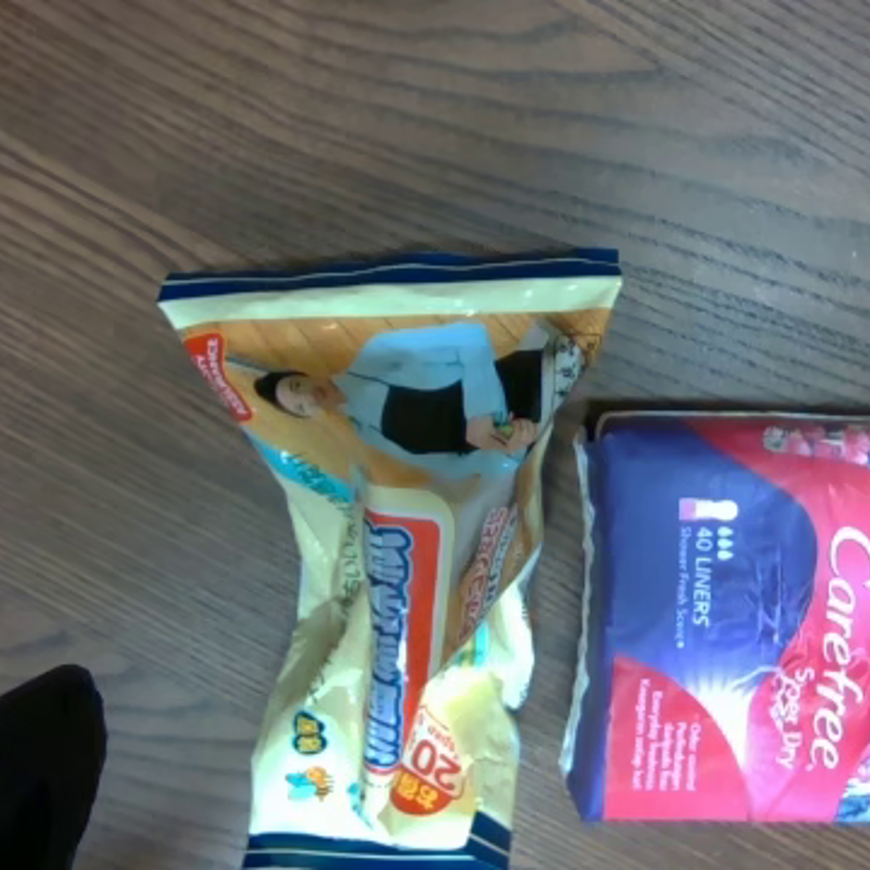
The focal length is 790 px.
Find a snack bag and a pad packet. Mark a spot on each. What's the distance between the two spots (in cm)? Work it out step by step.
Snack bag: at (390, 370), depth ≈ 21.8 cm
Pad packet: at (793, 532), depth ≈ 22.7 cm
Gap in the image plane ≈ 12.4 cm
Depth gap = 22.7 - 21.8 = 0.9 cm
Straight-line distance = √(gap in the image plane² + depth gap²) = √(12.4² + 0.9²) = 12.4 cm
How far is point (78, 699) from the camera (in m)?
0.084
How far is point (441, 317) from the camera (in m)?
0.221
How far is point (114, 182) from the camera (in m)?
0.273
